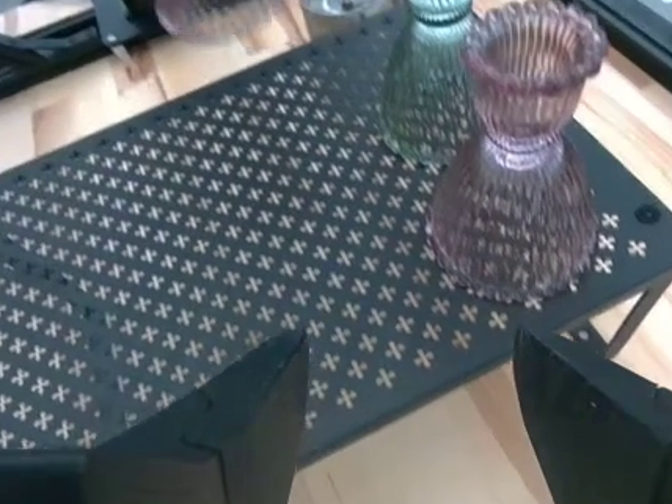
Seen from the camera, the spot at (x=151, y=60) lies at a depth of 56.4 cm.
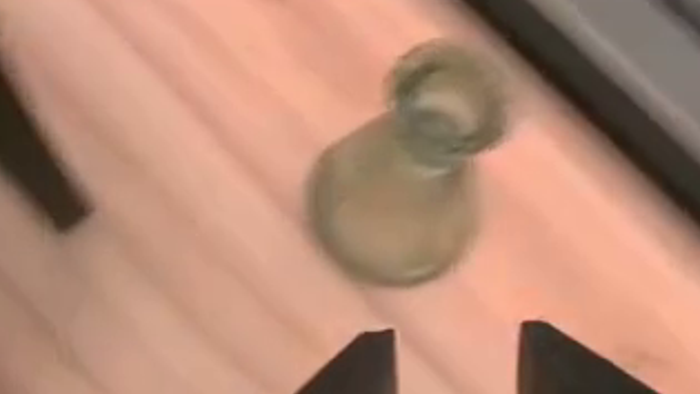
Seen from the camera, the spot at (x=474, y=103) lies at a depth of 21.9 cm.
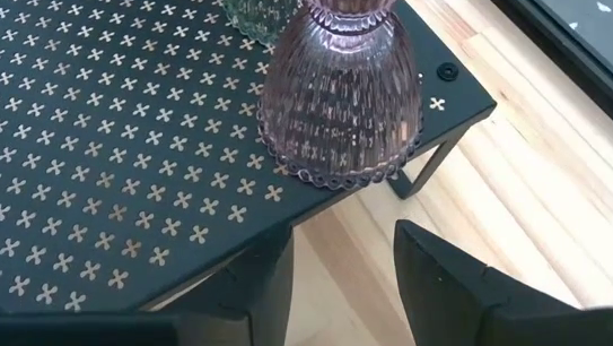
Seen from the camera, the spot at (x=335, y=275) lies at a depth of 26.6 cm.
